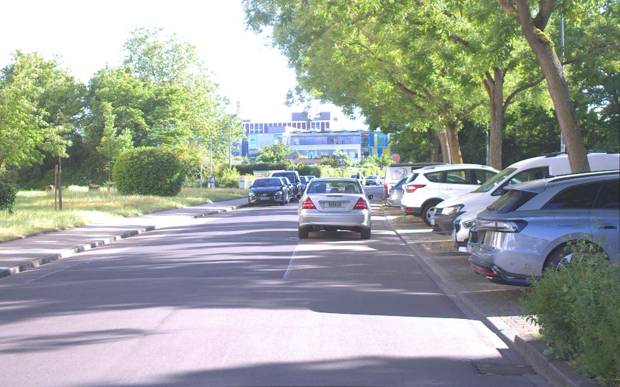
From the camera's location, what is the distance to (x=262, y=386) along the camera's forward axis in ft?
27.5

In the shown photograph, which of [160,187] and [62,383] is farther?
[160,187]

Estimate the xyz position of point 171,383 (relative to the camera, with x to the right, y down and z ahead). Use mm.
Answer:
(-1025, 1451, 8321)

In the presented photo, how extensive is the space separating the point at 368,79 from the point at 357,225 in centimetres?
2376

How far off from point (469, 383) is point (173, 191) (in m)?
49.9

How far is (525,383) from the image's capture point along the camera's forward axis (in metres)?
9.07

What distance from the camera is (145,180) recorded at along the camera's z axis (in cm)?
5764

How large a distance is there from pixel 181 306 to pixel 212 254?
8958mm

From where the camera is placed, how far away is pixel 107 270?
19.6m

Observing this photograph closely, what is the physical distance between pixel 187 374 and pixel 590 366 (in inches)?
122

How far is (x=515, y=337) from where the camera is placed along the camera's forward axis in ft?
37.2

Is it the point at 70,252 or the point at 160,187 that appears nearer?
the point at 70,252

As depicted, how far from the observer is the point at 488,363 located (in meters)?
9.78

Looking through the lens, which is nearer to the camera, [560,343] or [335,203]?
[560,343]

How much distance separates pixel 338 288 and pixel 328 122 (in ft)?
135

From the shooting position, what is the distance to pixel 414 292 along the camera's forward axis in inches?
612

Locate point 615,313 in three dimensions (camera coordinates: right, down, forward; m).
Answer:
(2.25, 0.90, 8.09)

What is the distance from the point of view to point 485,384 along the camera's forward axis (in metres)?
8.81

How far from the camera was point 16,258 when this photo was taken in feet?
70.8

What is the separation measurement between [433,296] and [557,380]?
6.42 m

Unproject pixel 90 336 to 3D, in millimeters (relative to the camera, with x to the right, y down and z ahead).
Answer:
(-2157, 1446, 10970)

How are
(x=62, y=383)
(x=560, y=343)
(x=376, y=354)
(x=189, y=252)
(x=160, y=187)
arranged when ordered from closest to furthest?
(x=62, y=383), (x=560, y=343), (x=376, y=354), (x=189, y=252), (x=160, y=187)

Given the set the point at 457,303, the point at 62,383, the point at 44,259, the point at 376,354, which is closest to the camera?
the point at 62,383
